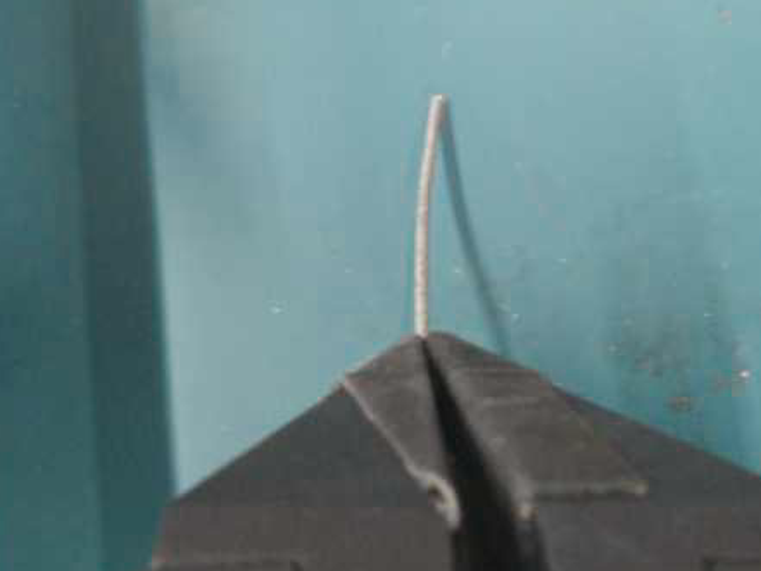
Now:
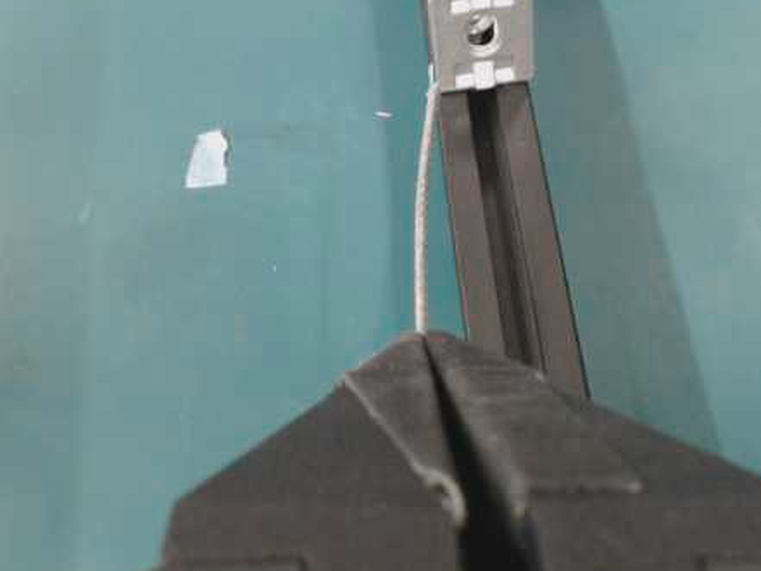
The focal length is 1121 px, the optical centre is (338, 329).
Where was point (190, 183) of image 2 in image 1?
out of view
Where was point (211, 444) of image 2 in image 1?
out of view
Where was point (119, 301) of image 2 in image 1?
out of view
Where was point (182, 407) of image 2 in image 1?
out of view
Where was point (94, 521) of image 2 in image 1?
out of view
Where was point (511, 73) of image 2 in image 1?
out of view
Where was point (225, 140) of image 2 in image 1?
out of view
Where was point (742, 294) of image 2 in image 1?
[231, 244]
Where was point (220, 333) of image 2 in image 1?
out of view
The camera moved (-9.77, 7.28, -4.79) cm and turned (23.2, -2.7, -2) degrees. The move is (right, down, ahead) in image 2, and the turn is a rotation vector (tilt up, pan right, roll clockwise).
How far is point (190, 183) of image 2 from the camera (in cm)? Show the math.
Same point in image 1: out of view, so can't triangulate
Depth ≈ 28.2 cm
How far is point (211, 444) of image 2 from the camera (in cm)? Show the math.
Same point in image 1: out of view, so can't triangulate
Depth ≈ 24.0 cm
